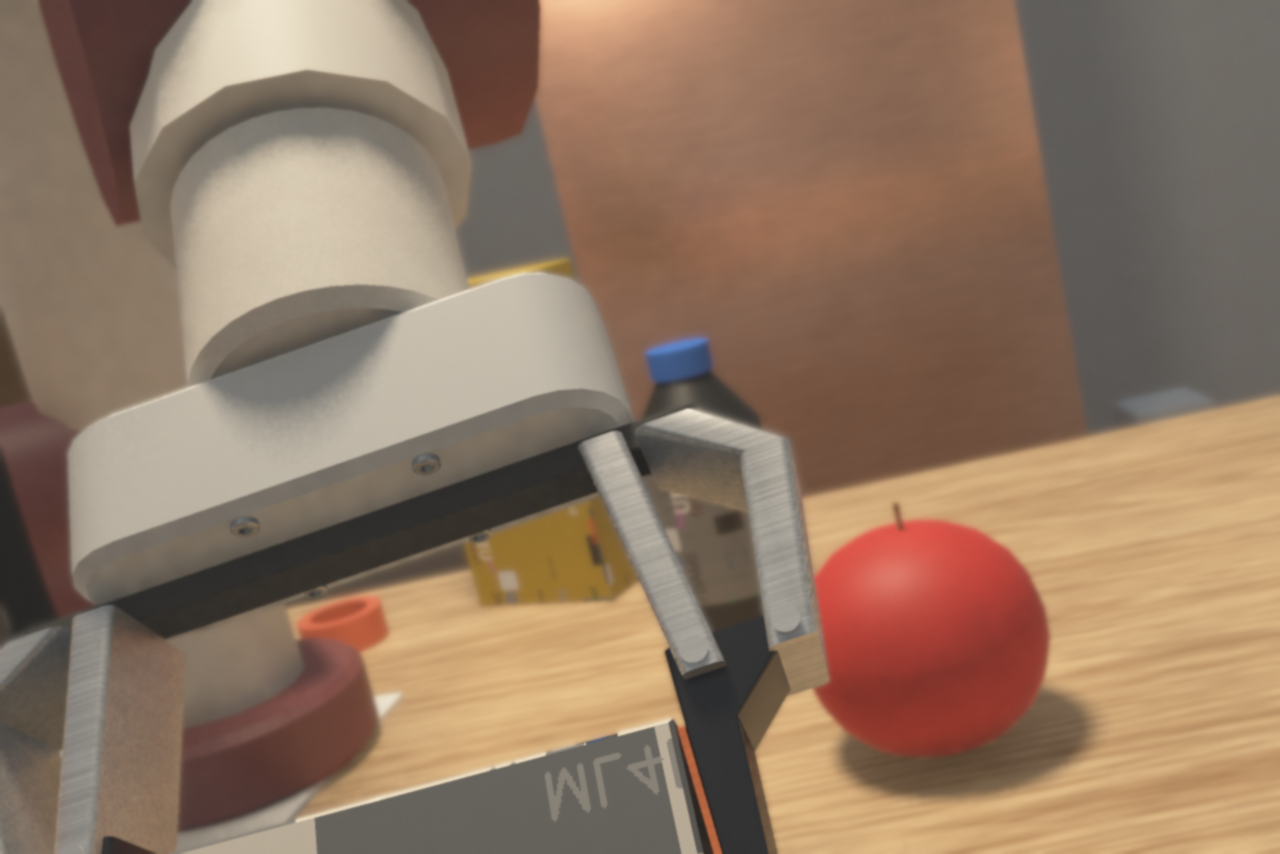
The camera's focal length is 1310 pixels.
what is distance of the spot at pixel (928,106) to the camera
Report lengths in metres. 1.649 meters
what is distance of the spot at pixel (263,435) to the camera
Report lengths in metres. 0.233 meters
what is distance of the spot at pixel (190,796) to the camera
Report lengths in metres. 0.514 meters
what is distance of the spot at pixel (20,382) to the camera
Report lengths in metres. 4.101 meters
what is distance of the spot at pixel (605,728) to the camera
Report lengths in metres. 0.532 meters
